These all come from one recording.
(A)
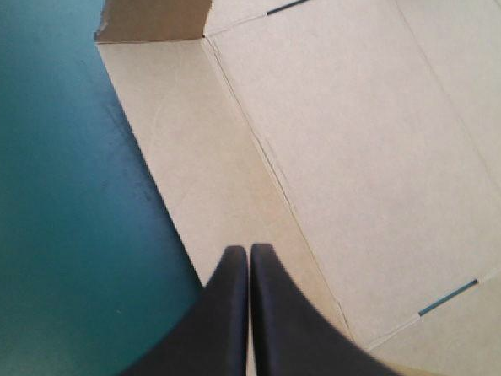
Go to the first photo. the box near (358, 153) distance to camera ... 35.5 cm
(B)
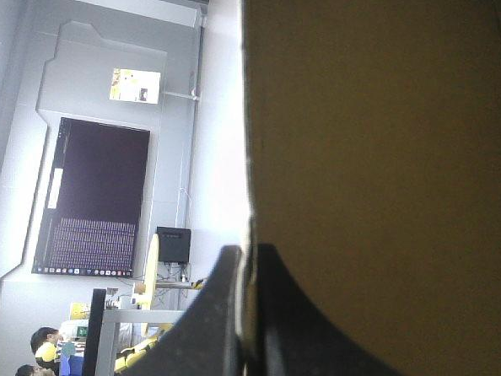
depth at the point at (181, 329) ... 7.8 cm
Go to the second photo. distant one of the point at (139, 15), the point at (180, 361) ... The point at (139, 15)
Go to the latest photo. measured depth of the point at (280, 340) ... 7.3 cm
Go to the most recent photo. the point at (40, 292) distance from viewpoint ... 418.2 cm
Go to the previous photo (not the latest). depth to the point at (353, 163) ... 35.3 cm
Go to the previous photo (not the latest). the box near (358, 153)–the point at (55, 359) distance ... 27.8 cm
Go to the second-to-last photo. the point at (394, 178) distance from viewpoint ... 35.6 cm
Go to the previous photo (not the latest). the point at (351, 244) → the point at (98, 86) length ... 24.4 cm
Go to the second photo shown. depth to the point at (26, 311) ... 411.5 cm
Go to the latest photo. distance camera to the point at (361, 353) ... 6.9 cm
